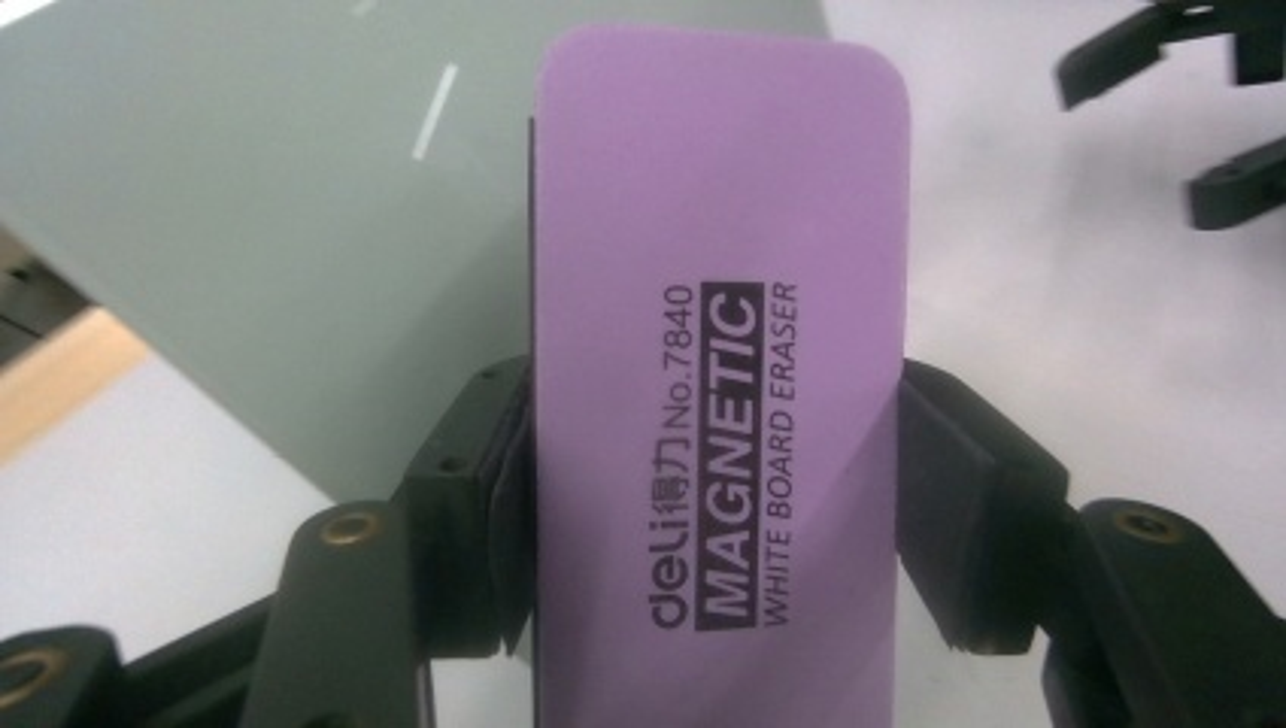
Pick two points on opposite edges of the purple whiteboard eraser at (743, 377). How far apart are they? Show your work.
Real size ≈ 4.6 cm
Endpoints: (535, 377), (896, 377)
Size in the image = 896 - 535 = 361 px
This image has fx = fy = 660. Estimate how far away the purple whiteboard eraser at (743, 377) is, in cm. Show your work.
Depth = focal length * real size / size in the image = 660 * 4.6 / 361 = 8.4 cm
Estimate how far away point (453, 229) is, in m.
0.130
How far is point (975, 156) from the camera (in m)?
0.347
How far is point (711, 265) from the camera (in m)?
0.081
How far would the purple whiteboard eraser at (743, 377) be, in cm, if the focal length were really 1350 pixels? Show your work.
Depth = focal length * real size / size in the image = 1350 * 4.6 / 361 = 17.2 cm
